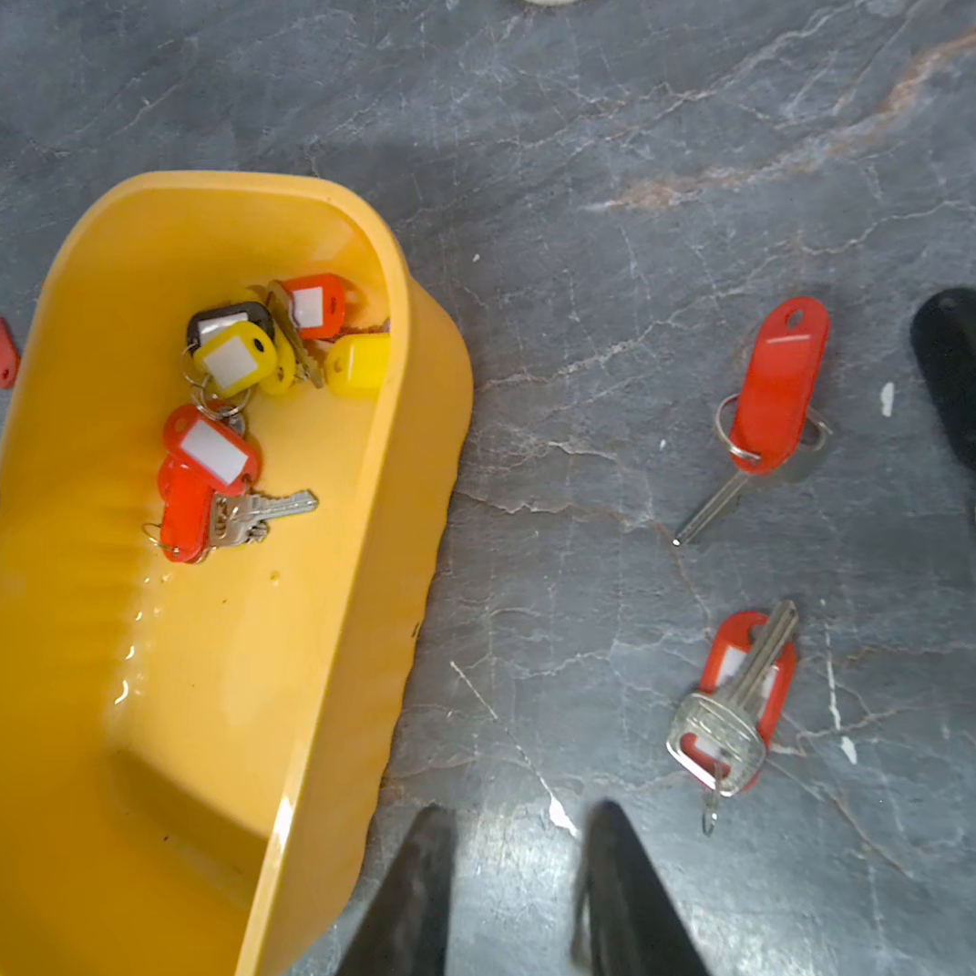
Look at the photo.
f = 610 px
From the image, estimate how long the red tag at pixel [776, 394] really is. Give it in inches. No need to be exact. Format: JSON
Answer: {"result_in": 2}
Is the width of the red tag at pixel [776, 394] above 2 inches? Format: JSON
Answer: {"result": false}
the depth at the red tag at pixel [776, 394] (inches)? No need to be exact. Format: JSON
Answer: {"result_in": 7}
